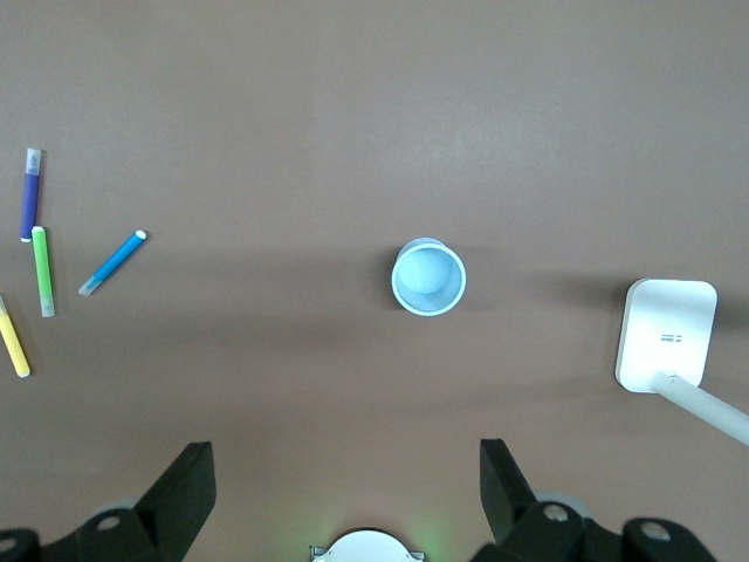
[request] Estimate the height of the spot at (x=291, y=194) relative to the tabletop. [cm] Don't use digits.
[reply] zero centimetres
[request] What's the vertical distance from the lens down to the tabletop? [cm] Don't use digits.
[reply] sixty-four centimetres
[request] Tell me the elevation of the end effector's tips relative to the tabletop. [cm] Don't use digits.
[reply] forty-nine centimetres
